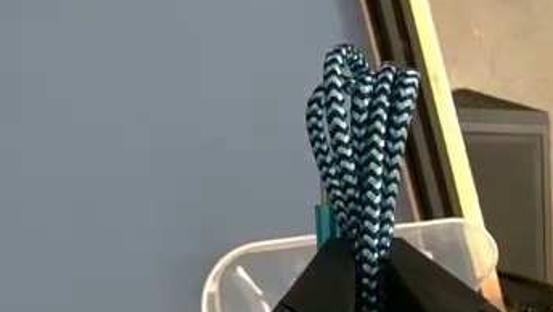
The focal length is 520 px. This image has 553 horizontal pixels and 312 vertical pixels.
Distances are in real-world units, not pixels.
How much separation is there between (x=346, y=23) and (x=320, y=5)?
0.019 meters

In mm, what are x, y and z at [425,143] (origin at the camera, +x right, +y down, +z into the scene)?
(96, -8, 333)

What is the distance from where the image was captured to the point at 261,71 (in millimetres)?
320

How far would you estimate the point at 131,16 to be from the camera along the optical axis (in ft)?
1.001

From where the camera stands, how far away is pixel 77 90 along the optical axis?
0.299 meters

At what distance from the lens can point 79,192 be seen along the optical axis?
29.8 cm

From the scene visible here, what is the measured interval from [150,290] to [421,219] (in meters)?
0.170

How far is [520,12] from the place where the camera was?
129.0 centimetres

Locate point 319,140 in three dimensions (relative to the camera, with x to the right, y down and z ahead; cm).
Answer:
(0.9, -0.3, 10.7)

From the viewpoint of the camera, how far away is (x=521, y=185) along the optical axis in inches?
29.48

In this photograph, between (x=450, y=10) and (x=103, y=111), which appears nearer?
(x=103, y=111)

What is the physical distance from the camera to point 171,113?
309 mm

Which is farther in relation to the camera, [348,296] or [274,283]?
[274,283]

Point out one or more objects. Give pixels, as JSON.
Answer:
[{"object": "teal braided cable", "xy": [364, 134]}]

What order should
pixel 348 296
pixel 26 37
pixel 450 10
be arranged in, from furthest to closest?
pixel 450 10 > pixel 26 37 > pixel 348 296

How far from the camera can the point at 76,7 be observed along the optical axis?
29.9 centimetres

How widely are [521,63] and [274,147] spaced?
3.829 ft

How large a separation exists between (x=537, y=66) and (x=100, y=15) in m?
1.258
